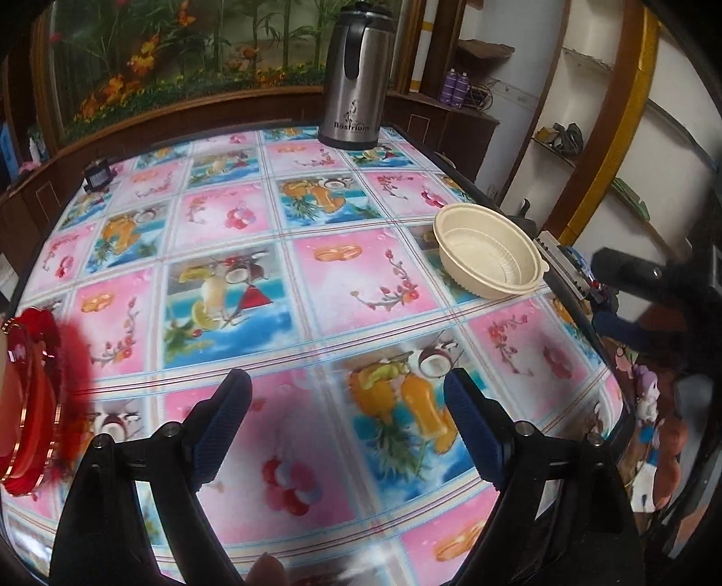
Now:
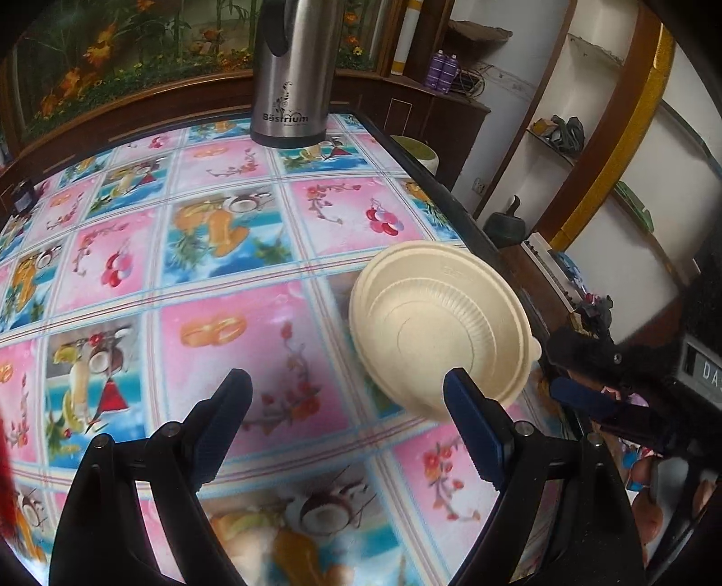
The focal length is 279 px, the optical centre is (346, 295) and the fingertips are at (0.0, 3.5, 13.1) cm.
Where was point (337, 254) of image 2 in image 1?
[409, 216]
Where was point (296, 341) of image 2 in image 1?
[396, 260]
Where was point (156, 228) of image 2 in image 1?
[267, 195]
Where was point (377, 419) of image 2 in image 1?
[455, 304]
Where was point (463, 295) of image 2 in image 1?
[496, 242]
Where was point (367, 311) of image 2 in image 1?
[443, 238]
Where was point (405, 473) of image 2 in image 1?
[479, 338]
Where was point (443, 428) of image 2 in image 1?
[496, 313]
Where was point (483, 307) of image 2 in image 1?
[510, 250]
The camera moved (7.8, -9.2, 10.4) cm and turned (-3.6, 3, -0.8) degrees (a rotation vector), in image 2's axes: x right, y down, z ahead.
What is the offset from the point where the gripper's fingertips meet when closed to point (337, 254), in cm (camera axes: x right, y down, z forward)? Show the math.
Same point in image 1: (409, 216)
Lens distortion: too large to triangulate
Estimated depth ≈ 25.8 cm
Right of the camera = (x − centre x) × depth / focal length = (337 − 346) × 25.8 / 279 = -0.8 cm
Down from the camera = (y − centre y) × depth / focal length = (254 − 295) × 25.8 / 279 = -3.8 cm
Offset = (right, down, depth) − fingertips = (-0.8, -3.8, 25.8) − (0.0, 3.5, 13.1) = (-0.8, -7.3, 12.7) cm
Between the fingers? no
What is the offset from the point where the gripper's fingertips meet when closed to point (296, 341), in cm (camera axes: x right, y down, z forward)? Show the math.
Same point in image 1: (396, 260)
Lens distortion: small
Corrected for the turn = (396, 260) rotated by (3.6, -3, 0.8) degrees = (382, 243)
Parallax in y = 243 − 341 = -98 px
Pixels from centre = 243 − 295 = -52 px
Depth = (focal length × move down − pixels from centre × move ahead) / parallax = (279 × (-9.2) − (-52) × 10.4) / (-98) = (-2566.8 − (-540.8)) / (-98) = -2026 / (-98) = 20.7 cm
Right of the camera = (x − centre x) × depth / focal length = (296 − 346) × 20.7 / 279 = -3.7 cm
Down from the camera = (y − centre y) × depth / focal length = (341 − 295) × 20.7 / 279 = 3.4 cm
Offset = (right, down, depth) − fingertips = (-3.7, 3.4, 20.7) − (0.0, 3.5, 13.1) = (-3.7, -0.1, 7.6) cm
Between the fingers? no
